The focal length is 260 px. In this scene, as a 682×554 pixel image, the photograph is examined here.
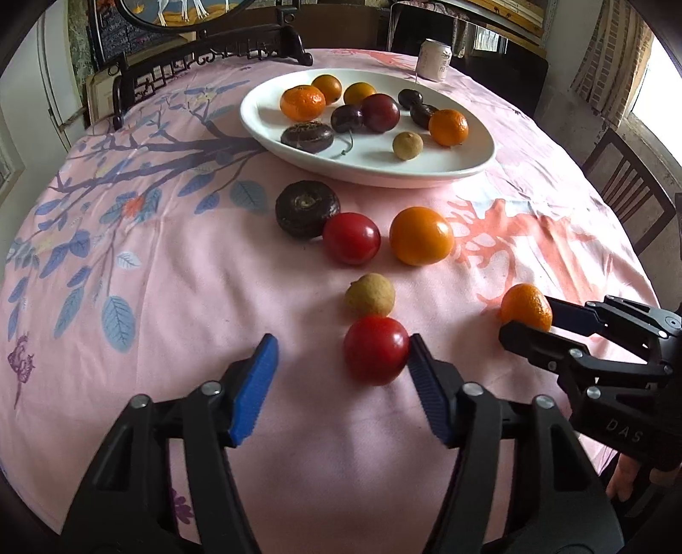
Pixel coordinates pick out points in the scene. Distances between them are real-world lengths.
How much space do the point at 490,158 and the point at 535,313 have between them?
0.450 feet

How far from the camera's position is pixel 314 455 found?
9.7cm

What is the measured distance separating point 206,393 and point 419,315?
0.114 m

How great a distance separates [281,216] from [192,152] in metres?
0.147

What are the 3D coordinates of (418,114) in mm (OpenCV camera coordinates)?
(84, -169, 239)

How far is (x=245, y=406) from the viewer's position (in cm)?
7.1

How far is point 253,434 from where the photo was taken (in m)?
0.100

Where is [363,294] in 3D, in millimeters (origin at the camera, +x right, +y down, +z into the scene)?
(11, 11, 123)

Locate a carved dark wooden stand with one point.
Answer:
(212, 46)

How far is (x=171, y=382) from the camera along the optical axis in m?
0.106

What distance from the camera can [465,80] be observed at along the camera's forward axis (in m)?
0.438

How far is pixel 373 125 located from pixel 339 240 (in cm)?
14.8

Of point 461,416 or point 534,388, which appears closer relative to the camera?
point 461,416

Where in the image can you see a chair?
[630, 200]

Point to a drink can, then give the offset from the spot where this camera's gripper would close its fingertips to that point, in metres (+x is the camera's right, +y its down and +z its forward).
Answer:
(434,59), offset (0.182, -0.446, 0.232)

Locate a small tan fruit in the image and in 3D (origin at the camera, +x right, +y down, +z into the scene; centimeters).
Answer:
[369, 294], at (1.3, 1.1, 12.2)

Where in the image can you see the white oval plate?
[383,177]

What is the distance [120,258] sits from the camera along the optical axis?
139mm

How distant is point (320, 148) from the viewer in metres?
0.185

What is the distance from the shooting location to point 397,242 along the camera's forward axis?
147 mm

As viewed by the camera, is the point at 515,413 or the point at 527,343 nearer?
the point at 515,413

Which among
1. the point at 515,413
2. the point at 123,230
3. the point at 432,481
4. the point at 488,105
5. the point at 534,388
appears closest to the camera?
the point at 515,413

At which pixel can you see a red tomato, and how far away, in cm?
(375, 356), 10.4 cm
